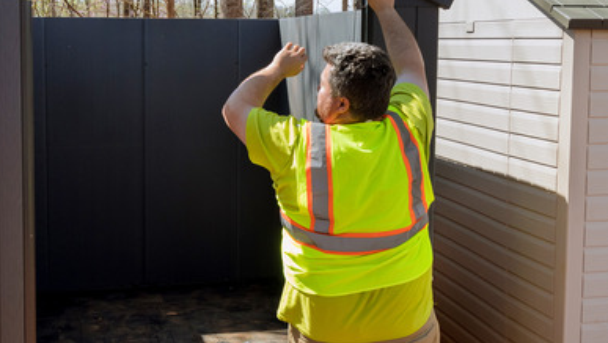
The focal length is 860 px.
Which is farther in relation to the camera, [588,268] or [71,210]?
[71,210]

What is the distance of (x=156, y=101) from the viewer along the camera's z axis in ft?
19.1

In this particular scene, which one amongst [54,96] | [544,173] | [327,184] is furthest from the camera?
[54,96]

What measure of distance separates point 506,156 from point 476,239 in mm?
518

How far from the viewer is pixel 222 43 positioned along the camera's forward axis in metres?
5.89

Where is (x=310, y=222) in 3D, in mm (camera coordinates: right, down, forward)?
(15, 135, 2261)

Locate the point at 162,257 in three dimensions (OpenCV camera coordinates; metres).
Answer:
(-0.99, 0.60, 5.97)

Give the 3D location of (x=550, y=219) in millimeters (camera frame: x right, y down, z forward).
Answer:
(1032, 202, 3675)

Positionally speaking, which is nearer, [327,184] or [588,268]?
[327,184]

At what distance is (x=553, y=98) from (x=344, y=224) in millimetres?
1750

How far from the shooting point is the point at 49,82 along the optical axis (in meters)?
5.60

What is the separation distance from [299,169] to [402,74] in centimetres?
54

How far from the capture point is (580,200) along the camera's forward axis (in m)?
3.55

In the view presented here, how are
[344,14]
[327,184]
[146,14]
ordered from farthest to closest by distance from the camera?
1. [146,14]
2. [344,14]
3. [327,184]

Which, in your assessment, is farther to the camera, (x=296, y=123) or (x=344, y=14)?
(x=344, y=14)

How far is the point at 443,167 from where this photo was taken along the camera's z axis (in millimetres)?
4887

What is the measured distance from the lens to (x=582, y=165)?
139 inches

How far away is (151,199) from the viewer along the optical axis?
5.88 meters

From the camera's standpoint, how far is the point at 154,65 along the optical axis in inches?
227

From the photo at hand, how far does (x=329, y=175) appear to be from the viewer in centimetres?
223

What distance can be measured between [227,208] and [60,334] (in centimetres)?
156

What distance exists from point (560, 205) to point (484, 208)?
0.78 m

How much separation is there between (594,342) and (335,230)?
1871mm
